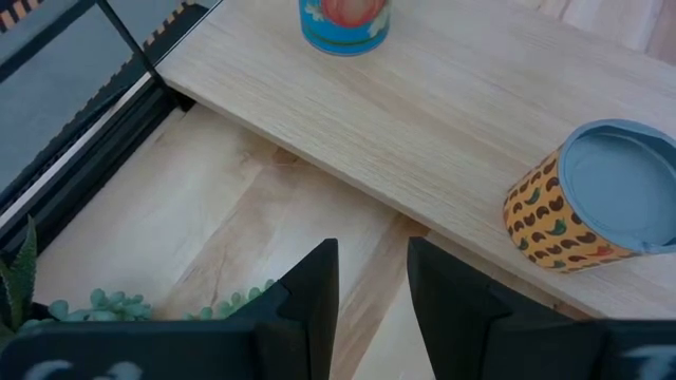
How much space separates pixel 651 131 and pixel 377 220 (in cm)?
15.7

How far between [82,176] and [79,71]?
1.510 m

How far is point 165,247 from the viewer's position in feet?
0.793

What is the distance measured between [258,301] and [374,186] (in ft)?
0.497

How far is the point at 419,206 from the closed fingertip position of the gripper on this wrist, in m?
0.104

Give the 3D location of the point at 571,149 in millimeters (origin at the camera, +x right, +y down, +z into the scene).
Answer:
(106, -20, 156)

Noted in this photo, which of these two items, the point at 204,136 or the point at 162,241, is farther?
the point at 204,136

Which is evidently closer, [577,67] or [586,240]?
[586,240]

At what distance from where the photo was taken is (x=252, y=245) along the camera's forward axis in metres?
0.242

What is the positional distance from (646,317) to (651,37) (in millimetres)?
275

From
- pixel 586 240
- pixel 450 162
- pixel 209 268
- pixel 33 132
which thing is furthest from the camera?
pixel 33 132

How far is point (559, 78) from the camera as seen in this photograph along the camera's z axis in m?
0.240

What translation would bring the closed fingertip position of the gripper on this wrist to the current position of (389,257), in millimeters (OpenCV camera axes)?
(23, 25, 130)

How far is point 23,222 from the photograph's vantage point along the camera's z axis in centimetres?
23.0

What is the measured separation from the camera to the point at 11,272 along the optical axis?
0.159 metres

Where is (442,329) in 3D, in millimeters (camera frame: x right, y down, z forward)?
(23, 32, 79)

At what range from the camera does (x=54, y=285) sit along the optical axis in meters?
0.231

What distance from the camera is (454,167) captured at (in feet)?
0.705

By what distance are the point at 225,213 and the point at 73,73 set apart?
5.192 ft

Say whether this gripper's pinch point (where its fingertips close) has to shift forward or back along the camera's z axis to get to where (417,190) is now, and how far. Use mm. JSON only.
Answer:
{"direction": "forward", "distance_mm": 100}

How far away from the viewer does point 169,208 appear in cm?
25.2

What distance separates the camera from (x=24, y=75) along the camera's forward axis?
1.368 m

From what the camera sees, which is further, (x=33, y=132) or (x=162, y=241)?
(x=33, y=132)

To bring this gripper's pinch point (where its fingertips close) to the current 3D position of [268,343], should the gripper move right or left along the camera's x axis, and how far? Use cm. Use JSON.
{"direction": "left", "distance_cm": 1.8}

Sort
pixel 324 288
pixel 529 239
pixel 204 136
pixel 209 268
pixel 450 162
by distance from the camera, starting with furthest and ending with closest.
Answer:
pixel 204 136 → pixel 209 268 → pixel 450 162 → pixel 529 239 → pixel 324 288

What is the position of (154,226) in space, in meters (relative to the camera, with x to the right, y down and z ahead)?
(-0.136, 0.024, 0.247)

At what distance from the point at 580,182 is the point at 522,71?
0.122 m
